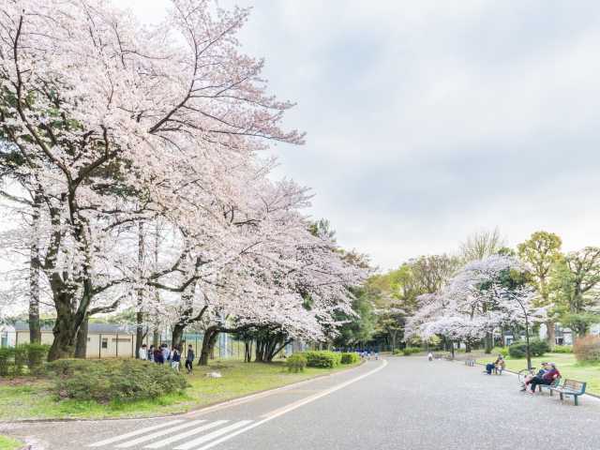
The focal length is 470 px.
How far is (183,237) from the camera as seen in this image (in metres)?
17.2

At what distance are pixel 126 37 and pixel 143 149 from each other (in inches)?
100

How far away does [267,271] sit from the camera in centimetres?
1984

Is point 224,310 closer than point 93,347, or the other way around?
point 224,310

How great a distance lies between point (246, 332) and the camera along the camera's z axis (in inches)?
1277

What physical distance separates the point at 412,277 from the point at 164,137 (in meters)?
60.6

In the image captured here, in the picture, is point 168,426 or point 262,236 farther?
point 262,236

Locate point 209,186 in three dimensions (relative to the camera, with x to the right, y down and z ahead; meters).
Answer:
(-2.60, -1.12, 13.47)

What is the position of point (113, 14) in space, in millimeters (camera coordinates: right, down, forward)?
(-4209, -4760, 10586)

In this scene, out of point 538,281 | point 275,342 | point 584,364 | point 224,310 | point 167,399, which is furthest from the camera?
point 538,281

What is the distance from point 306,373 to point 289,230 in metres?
11.4

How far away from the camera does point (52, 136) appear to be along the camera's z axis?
1373 centimetres

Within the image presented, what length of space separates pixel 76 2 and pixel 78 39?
0.88 metres

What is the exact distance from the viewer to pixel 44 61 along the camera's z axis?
37.8ft

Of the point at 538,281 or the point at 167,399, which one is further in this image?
the point at 538,281

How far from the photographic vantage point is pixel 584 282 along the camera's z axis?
45.2 metres

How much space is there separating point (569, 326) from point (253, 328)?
29997mm

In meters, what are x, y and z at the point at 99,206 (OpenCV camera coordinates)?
(-6.47, -0.59, 15.13)

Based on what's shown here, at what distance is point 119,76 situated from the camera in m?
10.1

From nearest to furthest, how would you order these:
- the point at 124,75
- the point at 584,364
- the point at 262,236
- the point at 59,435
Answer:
the point at 59,435
the point at 124,75
the point at 262,236
the point at 584,364

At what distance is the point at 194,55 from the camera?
10.9m

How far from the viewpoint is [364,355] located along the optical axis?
55344 mm

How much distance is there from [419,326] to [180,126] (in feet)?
170
